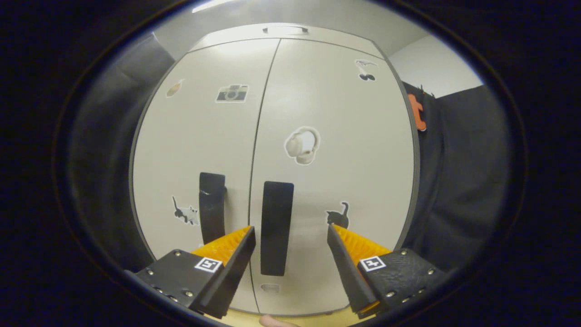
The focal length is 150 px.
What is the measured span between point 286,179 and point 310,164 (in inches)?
1.41

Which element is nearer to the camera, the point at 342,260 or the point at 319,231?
the point at 342,260

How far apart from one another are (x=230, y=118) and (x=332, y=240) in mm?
207

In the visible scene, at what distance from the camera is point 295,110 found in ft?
0.59

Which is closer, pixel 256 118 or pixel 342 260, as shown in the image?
pixel 342 260

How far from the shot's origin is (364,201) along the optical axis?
0.18 m

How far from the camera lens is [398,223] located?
0.18 m

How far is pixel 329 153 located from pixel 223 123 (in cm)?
14.8

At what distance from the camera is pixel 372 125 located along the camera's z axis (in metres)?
0.18

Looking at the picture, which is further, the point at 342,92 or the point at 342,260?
the point at 342,92

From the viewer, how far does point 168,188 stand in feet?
0.54

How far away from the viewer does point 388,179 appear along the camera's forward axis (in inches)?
7.05

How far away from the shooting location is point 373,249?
0.277 ft

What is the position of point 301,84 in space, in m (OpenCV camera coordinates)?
(0.015, -0.138, 0.181)

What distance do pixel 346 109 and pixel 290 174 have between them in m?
0.13

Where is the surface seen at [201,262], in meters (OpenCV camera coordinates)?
(-0.060, 0.072, 0.061)

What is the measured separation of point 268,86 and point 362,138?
0.16 m

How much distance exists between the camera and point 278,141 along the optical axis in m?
0.18

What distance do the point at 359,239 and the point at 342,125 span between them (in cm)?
15.6

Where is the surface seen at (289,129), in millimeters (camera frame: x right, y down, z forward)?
(-2, -54, 177)

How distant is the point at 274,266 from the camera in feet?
0.47
